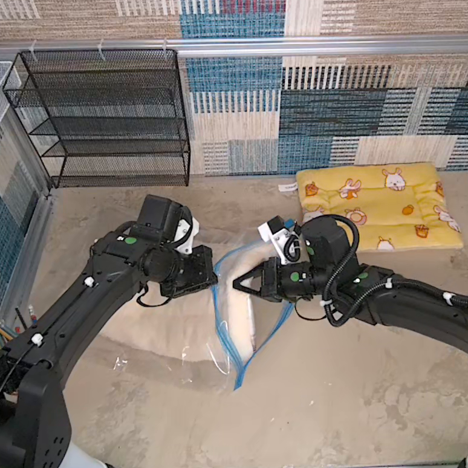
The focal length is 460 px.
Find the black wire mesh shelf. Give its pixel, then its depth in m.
(97, 118), 1.108 m
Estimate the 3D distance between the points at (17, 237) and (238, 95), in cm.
64.6
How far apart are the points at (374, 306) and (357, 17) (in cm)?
60.7
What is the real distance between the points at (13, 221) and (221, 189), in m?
0.518
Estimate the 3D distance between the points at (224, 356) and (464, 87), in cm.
81.9
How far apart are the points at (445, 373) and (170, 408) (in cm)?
53.5
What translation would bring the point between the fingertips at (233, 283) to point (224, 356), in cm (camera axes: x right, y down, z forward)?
-1.5, 12.2, -3.2
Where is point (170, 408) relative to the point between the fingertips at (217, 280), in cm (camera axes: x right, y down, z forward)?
-9.0, 23.9, 0.6
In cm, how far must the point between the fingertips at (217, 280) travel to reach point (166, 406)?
25.6
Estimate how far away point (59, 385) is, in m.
0.443
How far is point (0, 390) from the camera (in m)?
0.485
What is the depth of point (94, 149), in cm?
117.9
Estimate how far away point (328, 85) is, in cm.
106.2
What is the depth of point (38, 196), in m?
1.251
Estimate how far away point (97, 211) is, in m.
1.177
